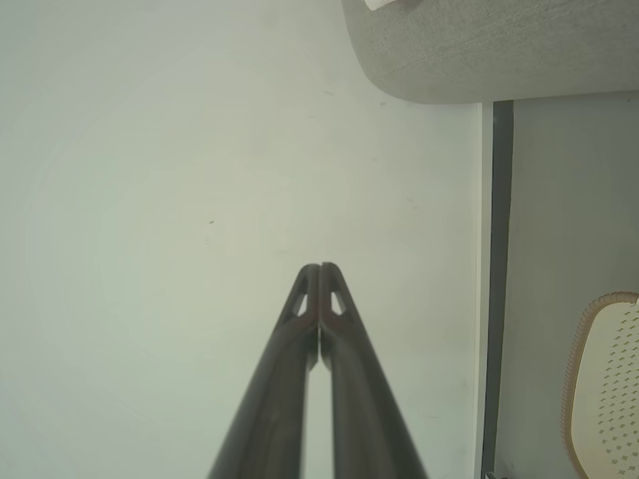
Give me the range from the camera to the spot at pixel (101,136). In centimeters, please. Number only. -> 52.6
What's the z-distance of the spot at pixel (0,214) from the camera in centimeters? Number only. -> 52.9
How long would a straight line from the spot at pixel (366,154) to the spot at pixel (540,429) be in centimeters? Number only. -> 63.8
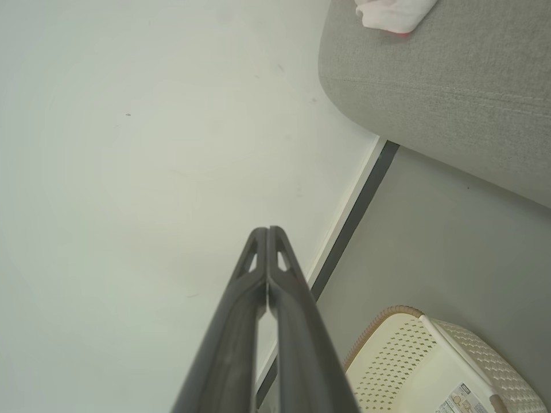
Give me the range from the camera to the spot at pixel (16,191). In centimeters, please. Number only. -> 52.3
What's the z-distance of the spot at pixel (336,197) from the camera in centimeters? Number only. -> 69.9
How long would a straight line from the spot at pixel (336,197) to the spot at pixel (466,334) be in centimeters? Number only. -> 39.1
